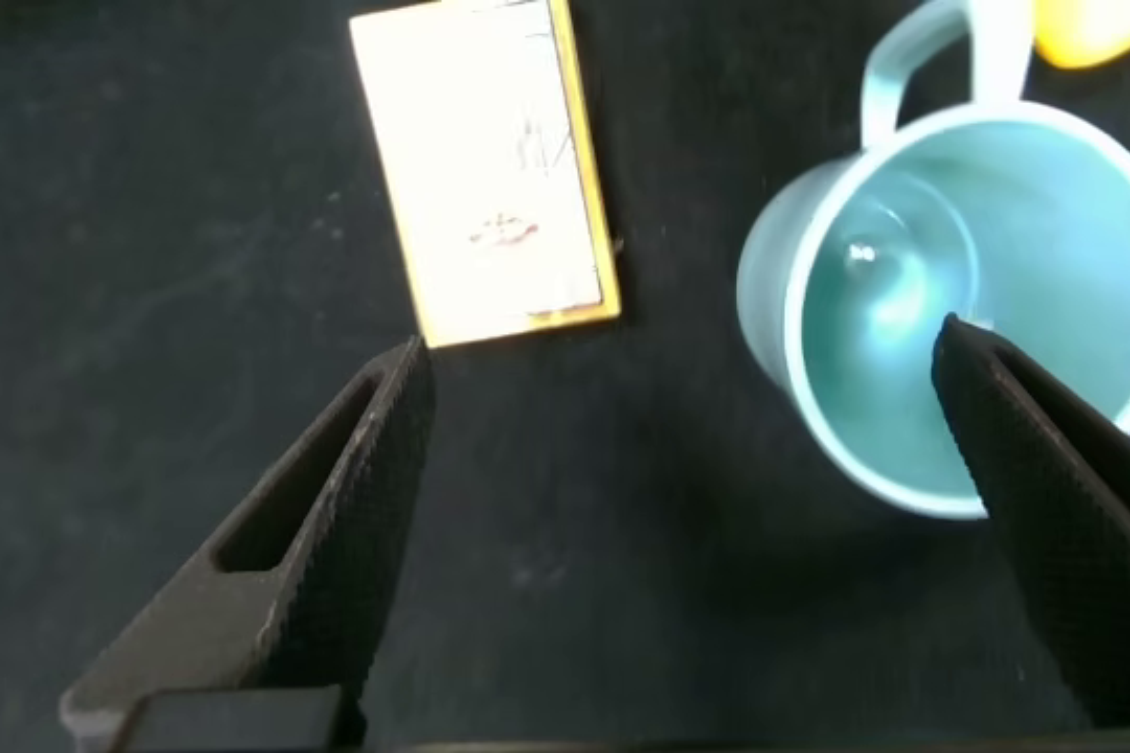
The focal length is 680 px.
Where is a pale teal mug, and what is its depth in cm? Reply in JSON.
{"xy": [992, 216], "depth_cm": 17.6}
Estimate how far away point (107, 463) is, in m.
0.23
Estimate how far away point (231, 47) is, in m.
0.20
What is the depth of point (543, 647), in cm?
24.3
